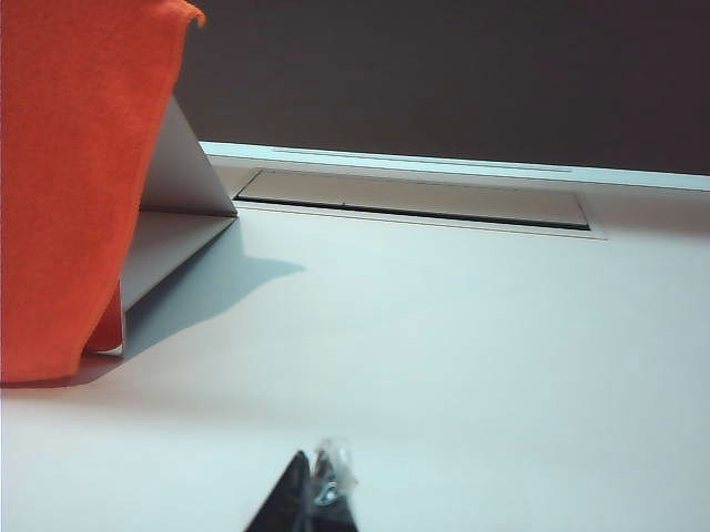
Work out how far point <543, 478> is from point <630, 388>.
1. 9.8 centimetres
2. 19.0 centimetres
1
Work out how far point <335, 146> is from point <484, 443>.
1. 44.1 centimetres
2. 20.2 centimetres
1
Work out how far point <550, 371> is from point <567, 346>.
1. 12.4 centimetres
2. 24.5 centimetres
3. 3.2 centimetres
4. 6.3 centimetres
3
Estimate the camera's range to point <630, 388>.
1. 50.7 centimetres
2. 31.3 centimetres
2
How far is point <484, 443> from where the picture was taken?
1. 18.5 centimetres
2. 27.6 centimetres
2
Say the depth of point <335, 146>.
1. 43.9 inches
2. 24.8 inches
2
